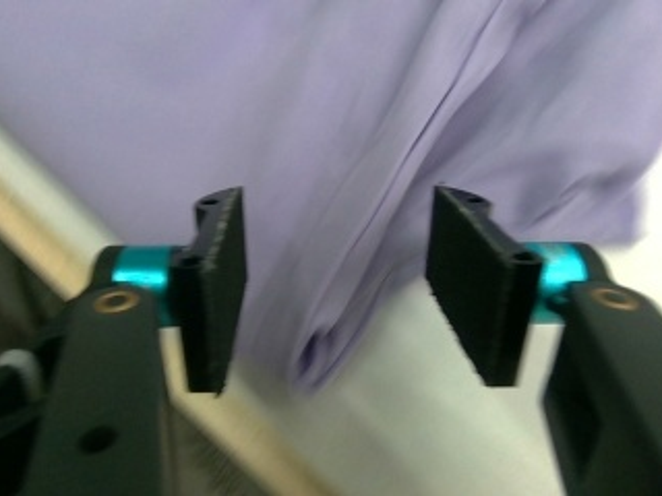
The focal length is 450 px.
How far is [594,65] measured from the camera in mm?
166

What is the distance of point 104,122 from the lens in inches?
6.95

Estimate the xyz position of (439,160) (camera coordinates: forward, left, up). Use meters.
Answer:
(0.173, -0.041, 0.033)

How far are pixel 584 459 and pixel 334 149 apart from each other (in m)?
0.13

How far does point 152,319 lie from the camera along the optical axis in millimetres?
64

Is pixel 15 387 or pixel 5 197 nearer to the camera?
pixel 15 387

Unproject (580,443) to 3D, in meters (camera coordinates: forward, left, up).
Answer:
(0.069, -0.037, -0.029)

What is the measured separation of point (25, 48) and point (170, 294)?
16.1cm

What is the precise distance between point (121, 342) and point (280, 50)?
0.493ft

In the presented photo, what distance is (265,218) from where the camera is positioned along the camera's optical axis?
0.580 ft

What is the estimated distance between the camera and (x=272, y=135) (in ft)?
0.58

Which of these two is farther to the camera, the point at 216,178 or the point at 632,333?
the point at 216,178

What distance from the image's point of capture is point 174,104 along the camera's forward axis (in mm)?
178

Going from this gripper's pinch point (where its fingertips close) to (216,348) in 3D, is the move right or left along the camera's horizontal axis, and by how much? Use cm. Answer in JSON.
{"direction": "left", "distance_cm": 2.2}

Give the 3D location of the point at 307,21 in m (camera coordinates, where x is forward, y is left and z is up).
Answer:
(0.178, 0.010, 0.090)

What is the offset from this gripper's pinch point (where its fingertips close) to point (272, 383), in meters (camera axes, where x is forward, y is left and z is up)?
(0.063, 0.025, -0.047)

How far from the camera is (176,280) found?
0.240 feet

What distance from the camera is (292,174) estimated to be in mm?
177

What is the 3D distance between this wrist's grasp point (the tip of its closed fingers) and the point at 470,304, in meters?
0.03

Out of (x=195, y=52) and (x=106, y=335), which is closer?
(x=106, y=335)

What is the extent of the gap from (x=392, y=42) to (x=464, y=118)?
0.133 feet

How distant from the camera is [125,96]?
0.18 meters

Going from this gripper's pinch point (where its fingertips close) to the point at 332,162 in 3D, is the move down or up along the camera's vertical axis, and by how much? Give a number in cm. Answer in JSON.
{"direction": "up", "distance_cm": 4.0}

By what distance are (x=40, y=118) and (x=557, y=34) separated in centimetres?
20.3

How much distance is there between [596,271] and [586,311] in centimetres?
1.9
